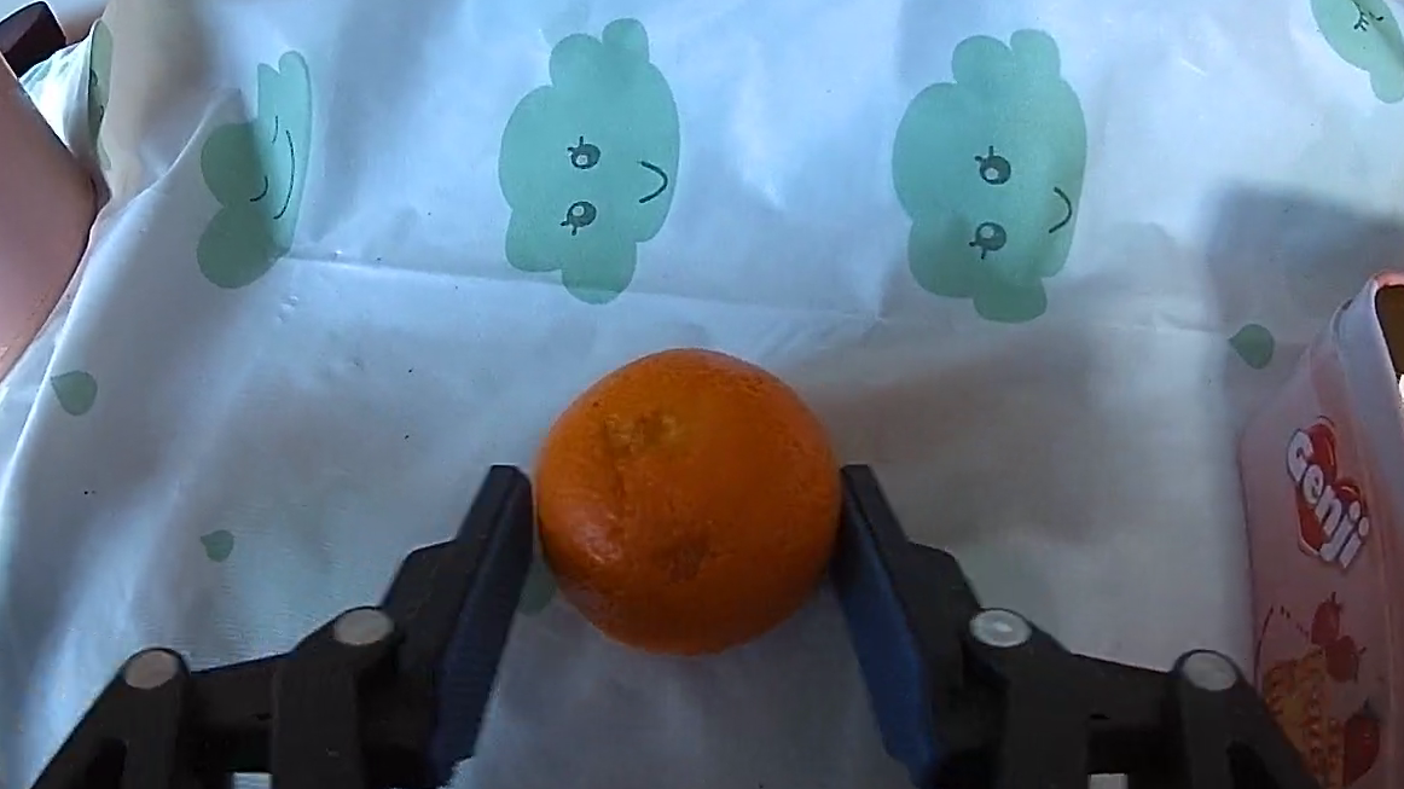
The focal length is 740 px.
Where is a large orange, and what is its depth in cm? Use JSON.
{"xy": [688, 483], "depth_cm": 9.7}
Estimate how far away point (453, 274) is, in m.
0.17
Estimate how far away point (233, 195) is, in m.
0.18
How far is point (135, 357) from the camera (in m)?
0.15
